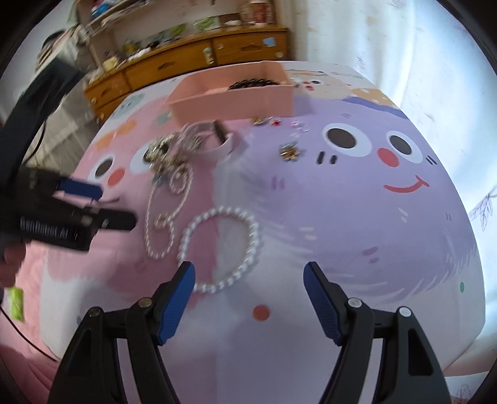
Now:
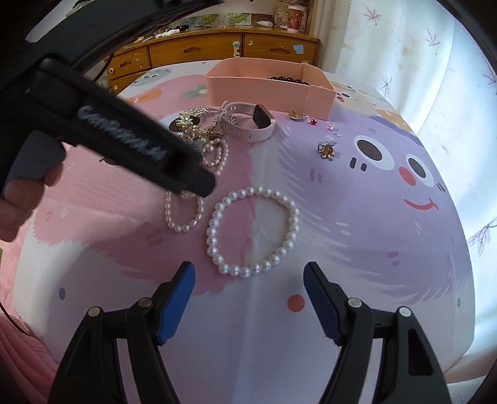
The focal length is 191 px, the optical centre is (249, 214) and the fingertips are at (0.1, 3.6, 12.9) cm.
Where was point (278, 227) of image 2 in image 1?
[240, 243]
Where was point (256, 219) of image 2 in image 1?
[220, 238]
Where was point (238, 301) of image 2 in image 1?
[209, 314]
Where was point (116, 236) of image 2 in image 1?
[112, 268]
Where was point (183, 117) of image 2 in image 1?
[151, 149]
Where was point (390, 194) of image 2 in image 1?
[366, 183]
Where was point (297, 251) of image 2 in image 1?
[259, 264]
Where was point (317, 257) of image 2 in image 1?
[280, 267]
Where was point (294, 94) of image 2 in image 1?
[251, 99]
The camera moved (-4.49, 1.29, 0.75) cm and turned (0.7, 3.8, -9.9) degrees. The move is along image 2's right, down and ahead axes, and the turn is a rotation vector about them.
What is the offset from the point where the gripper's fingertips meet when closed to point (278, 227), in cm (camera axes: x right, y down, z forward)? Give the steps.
Same point in image 1: (240, 243)
Lens distortion: small
With the camera's turn undone = (240, 243) rotated by (-0.7, -3.8, 9.9) degrees = (222, 242)
Disparity in x = 222 - 278 = -56 px
Pixels from centre = 222 - 249 = -27 px
Depth = (focal length · move right - pixels from centre · move ahead) / disparity = (191 · (-4.49) - (-27) · 0.75) / (-56) = (-857.59 - (-20.25)) / (-56) = -837.34 / (-56) = 15.0 cm
Right of the camera = (x - centre x) · depth / focal length = (278 - 249) · 15.0 / 191 = 2.3 cm
Down from the camera = (y - centre y) · depth / focal length = (227 - 214) · 15.0 / 191 = 1.0 cm
From the fingertips = (right, down, depth) - fingertips = (2.3, 1.0, 15.0) - (0.1, 3.6, 12.9) = (2.2, -2.6, 2.1) cm
If I closed now, would that point be between the fingertips? no
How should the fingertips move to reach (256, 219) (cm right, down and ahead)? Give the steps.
Same point in image 1: (220, 238)
Lens distortion: small
With the camera's turn undone = (220, 238) rotated by (-0.7, -3.8, 9.9) degrees = (203, 234)
Disparity in x = 203 - 256 = -53 px
Pixels from centre = 203 - 249 = -46 px
Depth = (focal length · move right - pixels from centre · move ahead) / disparity = (191 · (-4.49) - (-46) · 0.75) / (-53) = (-857.59 - (-34.5)) / (-53) = -823.09 / (-53) = 15.5 cm
Right of the camera = (x - centre x) · depth / focal length = (256 - 249) · 15.5 / 191 = 0.6 cm
Down from the camera = (y - centre y) · depth / focal length = (219 - 214) · 15.5 / 191 = 0.4 cm
From the fingertips = (right, down, depth) - fingertips = (0.6, 0.4, 15.5) - (0.1, 3.6, 12.9) = (0.5, -3.2, 2.6) cm
If I closed now, would that point be between the fingertips? no
